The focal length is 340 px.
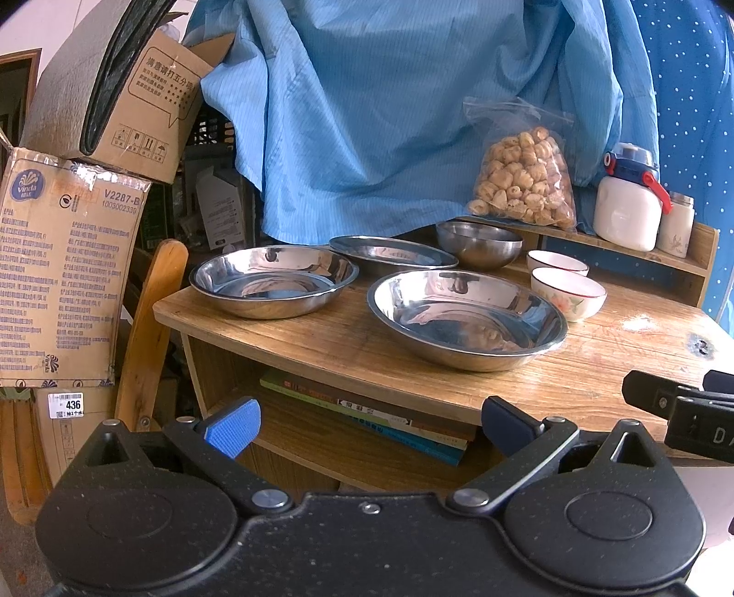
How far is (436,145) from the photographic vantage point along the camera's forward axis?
1.711 ft

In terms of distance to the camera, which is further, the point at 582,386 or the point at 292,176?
the point at 292,176

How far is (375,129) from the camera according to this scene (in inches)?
19.27

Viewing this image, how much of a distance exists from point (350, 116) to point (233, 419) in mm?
517

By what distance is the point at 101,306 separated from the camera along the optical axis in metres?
0.333

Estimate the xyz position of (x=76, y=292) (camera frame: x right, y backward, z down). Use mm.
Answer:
(-351, -299, -30)

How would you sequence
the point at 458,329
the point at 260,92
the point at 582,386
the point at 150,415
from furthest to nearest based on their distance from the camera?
the point at 150,415, the point at 260,92, the point at 458,329, the point at 582,386

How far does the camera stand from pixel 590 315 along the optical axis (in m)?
0.298

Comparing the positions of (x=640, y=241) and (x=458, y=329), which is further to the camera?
(x=640, y=241)

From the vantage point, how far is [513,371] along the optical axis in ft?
0.756

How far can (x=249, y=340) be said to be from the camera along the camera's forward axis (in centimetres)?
25.1

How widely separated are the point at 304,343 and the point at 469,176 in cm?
43.9

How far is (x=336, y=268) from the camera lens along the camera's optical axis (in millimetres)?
346

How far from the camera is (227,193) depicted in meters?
0.530

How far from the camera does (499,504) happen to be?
0.182 feet

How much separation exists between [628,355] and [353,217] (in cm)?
43.7

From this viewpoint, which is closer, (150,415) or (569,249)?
(150,415)

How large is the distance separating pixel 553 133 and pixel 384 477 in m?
0.511

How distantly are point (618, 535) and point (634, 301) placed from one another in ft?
1.577

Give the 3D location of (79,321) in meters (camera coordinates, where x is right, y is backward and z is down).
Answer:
(-0.357, -0.310, 0.004)

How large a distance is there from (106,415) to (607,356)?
60.7cm

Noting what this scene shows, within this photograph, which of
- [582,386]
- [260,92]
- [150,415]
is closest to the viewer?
[582,386]

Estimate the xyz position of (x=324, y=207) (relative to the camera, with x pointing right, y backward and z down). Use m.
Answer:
(-0.075, -0.535, -0.177)
